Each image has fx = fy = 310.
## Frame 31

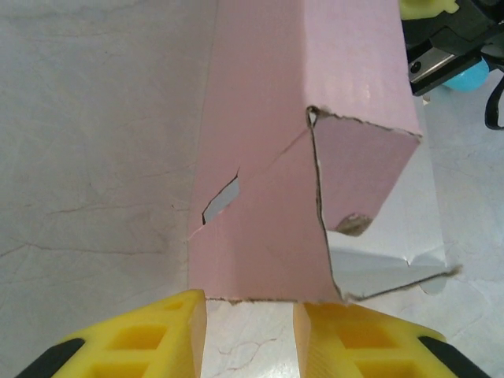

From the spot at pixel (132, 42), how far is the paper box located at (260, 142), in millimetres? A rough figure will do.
Around 151 mm.
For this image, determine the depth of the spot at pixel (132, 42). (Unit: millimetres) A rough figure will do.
188 mm or so.
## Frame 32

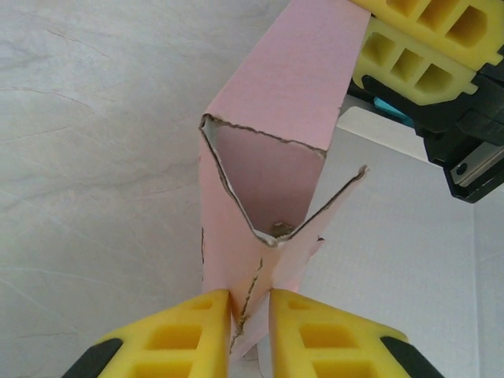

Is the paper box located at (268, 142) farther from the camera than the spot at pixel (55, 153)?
nope
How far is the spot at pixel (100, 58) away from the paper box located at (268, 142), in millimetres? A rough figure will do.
approx 232 mm
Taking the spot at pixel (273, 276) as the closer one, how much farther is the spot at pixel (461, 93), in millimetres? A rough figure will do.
32 mm.
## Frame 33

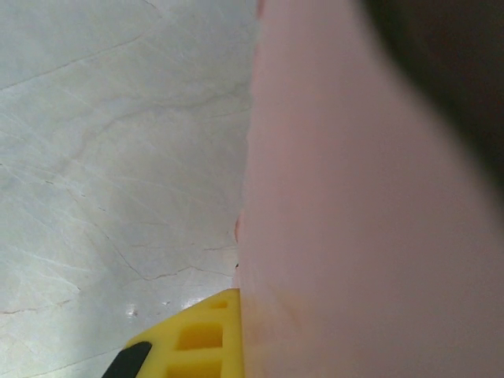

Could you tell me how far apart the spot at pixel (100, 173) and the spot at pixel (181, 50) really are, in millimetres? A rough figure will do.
Around 102 mm, point to point.
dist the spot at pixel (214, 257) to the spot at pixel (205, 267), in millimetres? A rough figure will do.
Close to 10 mm.
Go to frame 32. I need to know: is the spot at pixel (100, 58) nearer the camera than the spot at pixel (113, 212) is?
nope
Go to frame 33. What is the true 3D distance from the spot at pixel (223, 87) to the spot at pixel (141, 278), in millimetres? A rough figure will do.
Looks like 152 mm.
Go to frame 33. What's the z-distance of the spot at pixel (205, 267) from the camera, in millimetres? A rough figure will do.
It's about 235 mm away.
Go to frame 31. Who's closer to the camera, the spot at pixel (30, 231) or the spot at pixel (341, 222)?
The nearer one is the spot at pixel (341, 222).
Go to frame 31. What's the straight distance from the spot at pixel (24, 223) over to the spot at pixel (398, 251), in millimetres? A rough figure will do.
Around 253 mm, point to point.
